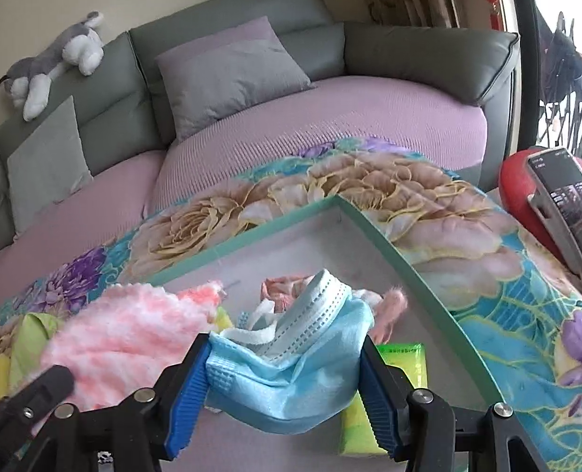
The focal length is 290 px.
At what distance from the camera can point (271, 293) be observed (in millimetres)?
195

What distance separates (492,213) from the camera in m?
0.226

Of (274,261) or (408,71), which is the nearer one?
(274,261)

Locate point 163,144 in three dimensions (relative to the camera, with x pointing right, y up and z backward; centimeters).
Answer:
(-44.9, 33.5, -92.9)

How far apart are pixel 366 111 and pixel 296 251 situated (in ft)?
1.369

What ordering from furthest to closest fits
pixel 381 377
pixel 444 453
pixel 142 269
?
pixel 142 269 > pixel 381 377 > pixel 444 453

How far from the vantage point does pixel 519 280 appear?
0.156 metres

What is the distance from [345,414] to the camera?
12.3 centimetres

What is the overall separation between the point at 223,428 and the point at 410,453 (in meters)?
0.142

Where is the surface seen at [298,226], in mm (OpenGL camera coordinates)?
(6, 9, -265)

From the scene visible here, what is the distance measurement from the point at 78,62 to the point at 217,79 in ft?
2.024

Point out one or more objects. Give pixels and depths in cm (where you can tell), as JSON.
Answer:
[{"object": "tray", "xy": [393, 251], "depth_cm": 19.8}, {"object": "pink cloth", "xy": [124, 331], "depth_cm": 14.2}, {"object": "green tissue pack", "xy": [397, 359]}, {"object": "phone", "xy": [581, 223]}, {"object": "crumpled blue face mask", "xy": [289, 374], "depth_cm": 10.2}]

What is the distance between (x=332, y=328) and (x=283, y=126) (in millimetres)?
516

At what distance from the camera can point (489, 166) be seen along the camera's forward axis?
65.7 centimetres

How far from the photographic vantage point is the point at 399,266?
0.192 meters

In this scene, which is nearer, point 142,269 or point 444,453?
point 444,453

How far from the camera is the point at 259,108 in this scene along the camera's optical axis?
2.313 ft

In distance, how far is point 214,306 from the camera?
0.587 feet
